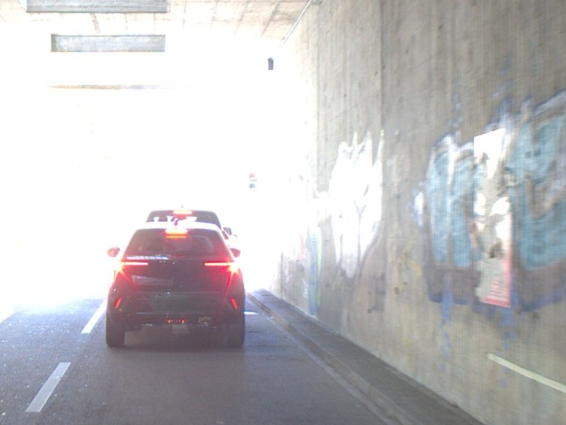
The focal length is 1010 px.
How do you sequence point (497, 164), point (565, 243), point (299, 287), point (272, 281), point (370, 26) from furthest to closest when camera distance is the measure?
point (272, 281) → point (299, 287) → point (370, 26) → point (497, 164) → point (565, 243)

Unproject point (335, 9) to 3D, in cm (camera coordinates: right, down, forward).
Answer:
(75, -274, 1447)

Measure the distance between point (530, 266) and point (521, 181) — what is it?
560 mm

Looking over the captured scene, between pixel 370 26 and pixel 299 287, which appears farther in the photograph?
pixel 299 287

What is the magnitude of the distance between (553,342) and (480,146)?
76.8 inches

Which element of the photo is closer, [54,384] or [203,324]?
[54,384]

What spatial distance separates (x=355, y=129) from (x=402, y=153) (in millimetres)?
2470

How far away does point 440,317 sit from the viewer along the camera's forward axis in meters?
8.99

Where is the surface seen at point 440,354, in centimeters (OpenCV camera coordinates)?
(138, 119, 893)

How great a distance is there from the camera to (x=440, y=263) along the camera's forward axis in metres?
8.90

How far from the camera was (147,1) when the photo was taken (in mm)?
17069

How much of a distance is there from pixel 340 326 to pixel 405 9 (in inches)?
195

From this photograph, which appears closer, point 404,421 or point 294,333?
point 404,421

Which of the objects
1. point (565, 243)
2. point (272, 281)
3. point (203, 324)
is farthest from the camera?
point (272, 281)

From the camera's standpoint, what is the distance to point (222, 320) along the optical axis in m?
12.6

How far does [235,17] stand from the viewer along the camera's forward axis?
1754 centimetres

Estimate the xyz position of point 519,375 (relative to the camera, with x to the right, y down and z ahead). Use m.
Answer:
(1.62, 1.06, 6.98)

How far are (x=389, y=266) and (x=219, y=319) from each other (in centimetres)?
249

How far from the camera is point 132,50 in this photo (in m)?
20.8

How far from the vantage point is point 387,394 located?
8.99 m

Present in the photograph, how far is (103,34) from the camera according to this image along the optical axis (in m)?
18.7

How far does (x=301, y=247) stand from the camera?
17.6m

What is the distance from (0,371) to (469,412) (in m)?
5.13
